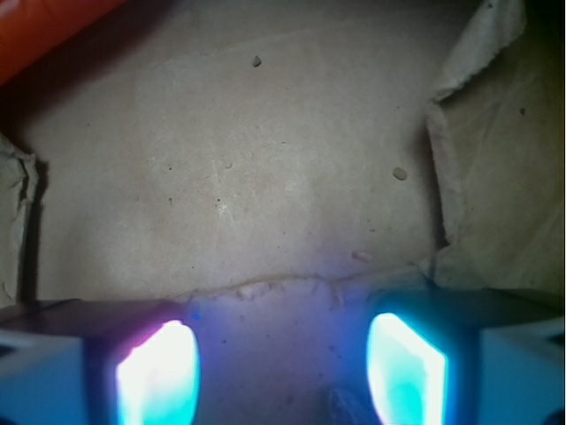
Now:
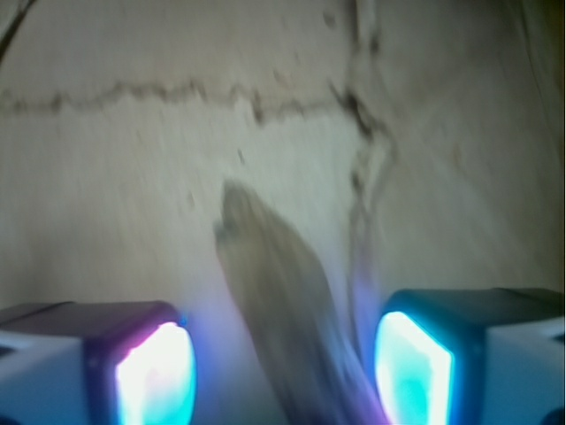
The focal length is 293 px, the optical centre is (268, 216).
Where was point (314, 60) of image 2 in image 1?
[390, 230]
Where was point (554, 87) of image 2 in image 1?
out of view
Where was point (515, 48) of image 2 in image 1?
out of view
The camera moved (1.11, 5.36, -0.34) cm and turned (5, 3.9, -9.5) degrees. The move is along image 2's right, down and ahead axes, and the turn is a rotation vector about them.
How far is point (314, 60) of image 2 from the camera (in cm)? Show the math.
In image 1: (390, 230)
Lens distortion: small
With the camera's turn undone = (390, 230) rotated by (-5, -3.9, 9.5) degrees = (362, 273)
Disparity in y = 273 - 60 = 213 px
Pixels from centre = 273 - 216 = 57 px
Depth = (focal length × move down - pixels from centre × move ahead) / disparity = (293 × 5.36 - 57 × (-0.34)) / 213 = (1570.48 - (-19.38)) / 213 = 1589.86 / 213 = 7.5 cm
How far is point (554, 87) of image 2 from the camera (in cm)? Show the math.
In image 1: out of view, so can't triangulate
Depth ≈ 6.9 cm
